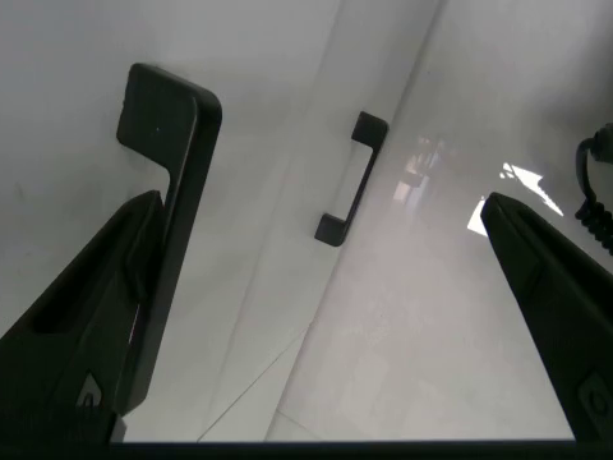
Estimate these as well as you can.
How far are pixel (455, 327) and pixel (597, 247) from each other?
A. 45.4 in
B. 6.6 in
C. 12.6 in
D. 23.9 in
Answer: B
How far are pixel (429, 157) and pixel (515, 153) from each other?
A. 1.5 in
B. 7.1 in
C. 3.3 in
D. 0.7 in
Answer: C
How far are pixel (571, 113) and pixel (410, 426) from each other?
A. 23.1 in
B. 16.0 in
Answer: B
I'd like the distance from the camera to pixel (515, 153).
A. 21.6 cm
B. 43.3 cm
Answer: B
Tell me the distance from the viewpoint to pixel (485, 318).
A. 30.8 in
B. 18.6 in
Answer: B
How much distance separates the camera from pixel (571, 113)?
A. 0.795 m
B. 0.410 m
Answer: B
